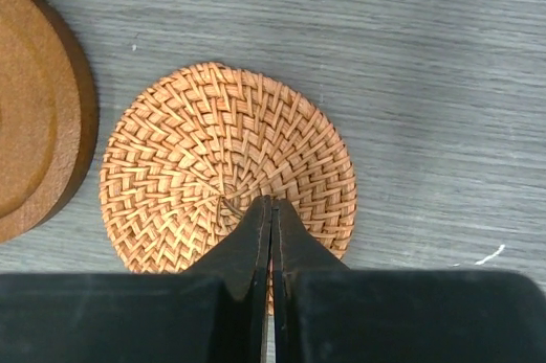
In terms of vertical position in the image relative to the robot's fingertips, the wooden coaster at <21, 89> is further up.
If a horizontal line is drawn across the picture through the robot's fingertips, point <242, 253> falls below it.
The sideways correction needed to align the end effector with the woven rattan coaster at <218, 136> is 2 cm left.
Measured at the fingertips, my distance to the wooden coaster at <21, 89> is 10 cm.
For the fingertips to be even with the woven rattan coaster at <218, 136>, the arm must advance 2 cm.
